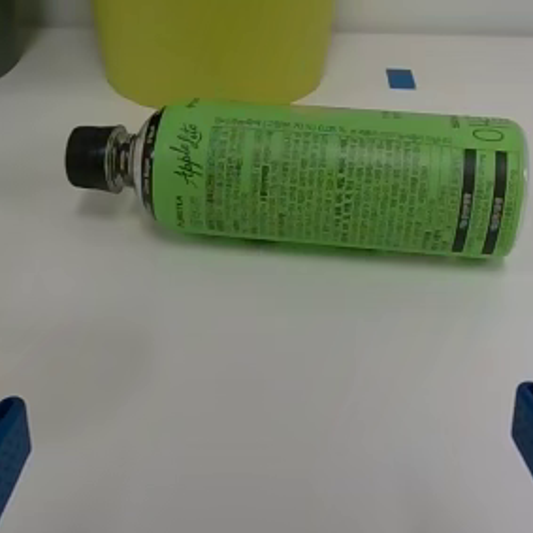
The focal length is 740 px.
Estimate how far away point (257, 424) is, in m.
0.258
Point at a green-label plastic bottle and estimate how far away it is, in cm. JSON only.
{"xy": [298, 172], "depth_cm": 31.4}
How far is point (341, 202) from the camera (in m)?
0.315
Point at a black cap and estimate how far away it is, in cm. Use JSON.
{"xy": [87, 151], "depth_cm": 34.2}
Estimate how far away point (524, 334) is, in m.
0.303
